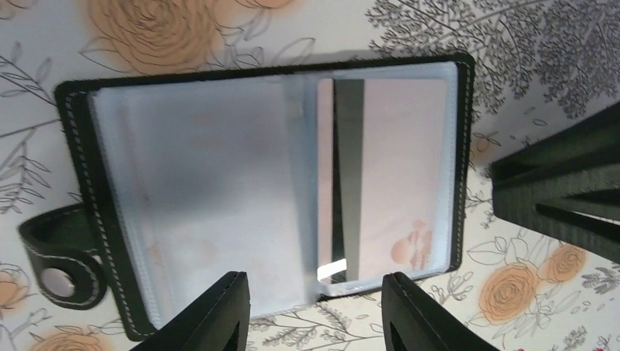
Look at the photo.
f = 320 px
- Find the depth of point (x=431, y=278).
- 16.5 cm.
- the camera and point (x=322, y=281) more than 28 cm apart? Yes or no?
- No.
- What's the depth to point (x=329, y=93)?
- 11.7 cm.
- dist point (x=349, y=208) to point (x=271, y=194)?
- 3.3 cm.
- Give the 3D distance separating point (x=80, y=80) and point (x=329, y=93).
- 8.5 cm.
